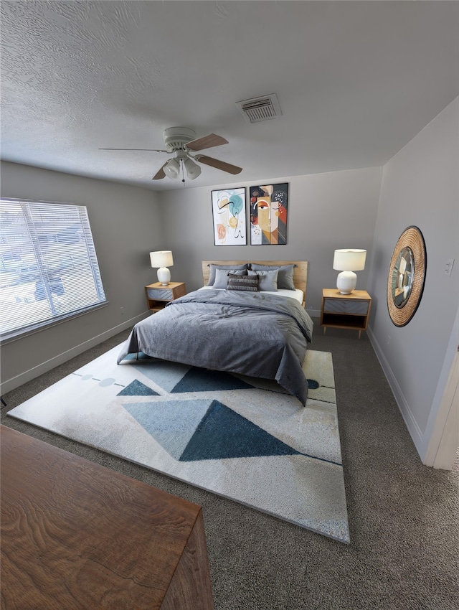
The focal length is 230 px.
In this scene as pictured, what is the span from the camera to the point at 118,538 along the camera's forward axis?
58cm

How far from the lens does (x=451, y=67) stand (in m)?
1.27

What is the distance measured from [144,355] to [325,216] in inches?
134

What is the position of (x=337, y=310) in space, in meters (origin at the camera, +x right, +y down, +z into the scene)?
(1.57, 0.08, 3.38)

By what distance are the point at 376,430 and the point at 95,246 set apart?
3.96 meters

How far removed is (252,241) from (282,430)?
3.13 metres

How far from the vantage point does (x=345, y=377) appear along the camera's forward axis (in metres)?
2.48

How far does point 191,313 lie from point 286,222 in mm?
2332

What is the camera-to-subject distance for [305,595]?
105cm

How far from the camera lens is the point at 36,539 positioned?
0.58 m

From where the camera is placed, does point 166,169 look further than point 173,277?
No

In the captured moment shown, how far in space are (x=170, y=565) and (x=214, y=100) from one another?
7.08ft

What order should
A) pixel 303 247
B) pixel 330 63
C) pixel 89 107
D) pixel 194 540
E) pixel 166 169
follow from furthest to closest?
1. pixel 303 247
2. pixel 166 169
3. pixel 89 107
4. pixel 330 63
5. pixel 194 540

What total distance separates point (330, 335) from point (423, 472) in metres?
2.04

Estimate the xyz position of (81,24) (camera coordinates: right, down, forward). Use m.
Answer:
(-0.60, -1.14, 0.94)

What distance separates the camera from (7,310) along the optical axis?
248 centimetres

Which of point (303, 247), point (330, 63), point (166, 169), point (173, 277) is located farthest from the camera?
point (173, 277)

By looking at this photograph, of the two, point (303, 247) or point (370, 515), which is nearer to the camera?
point (370, 515)

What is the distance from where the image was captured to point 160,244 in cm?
472

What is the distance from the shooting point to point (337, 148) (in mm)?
2504

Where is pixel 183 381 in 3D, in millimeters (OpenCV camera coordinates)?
(-497, 833, 2529)

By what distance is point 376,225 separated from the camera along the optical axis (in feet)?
11.4

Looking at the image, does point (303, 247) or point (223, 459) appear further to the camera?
point (303, 247)
